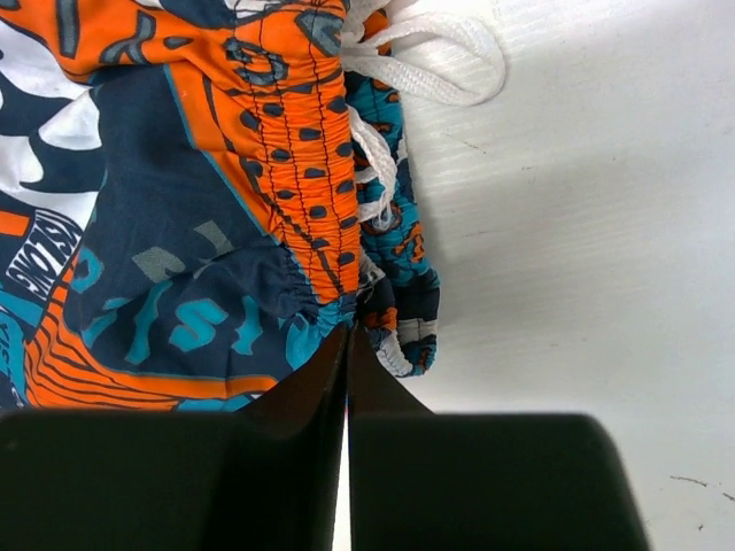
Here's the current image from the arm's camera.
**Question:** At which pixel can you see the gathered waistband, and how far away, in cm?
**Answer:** (293, 149), 14 centimeters

